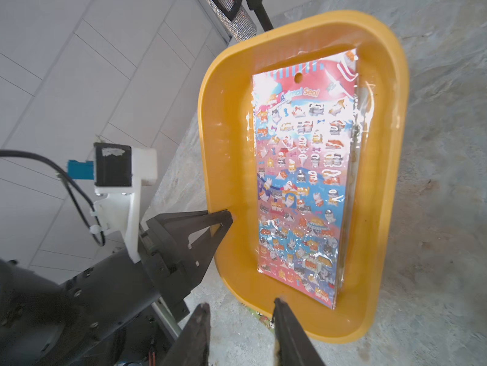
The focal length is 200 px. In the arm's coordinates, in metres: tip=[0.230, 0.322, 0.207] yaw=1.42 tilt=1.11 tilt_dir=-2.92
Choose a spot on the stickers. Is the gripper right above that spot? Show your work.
Stickers: at (302, 190)
Going straight down, the gripper lands at: (330, 316)
Error right in the image: about 0.009 m, ignoring height (the point only appears left of the landing spot because of the viewpoint)
Error up in the image: about 0.100 m
Image right, in the arm's axes = (cos(yaw), sin(yaw)) = (cos(1.42), sin(1.42)) = (0.150, 0.989)
Image up, in the arm's axes = (-sin(yaw), cos(yaw)) = (-0.989, 0.150)
Move = error right * image right + error up * image up = 0.009 * (0.150, 0.989) + 0.100 * (-0.989, 0.150) = (-0.098, 0.024) m
Target = tip + move = (0.230, 0.322) + (-0.098, 0.024) = (0.132, 0.346) m
Distance to move = sqrt((-0.098)^2 + 0.024^2) = 0.101 m
Lined up (within 0.02 m)? 0.101 >= 0.02, so no
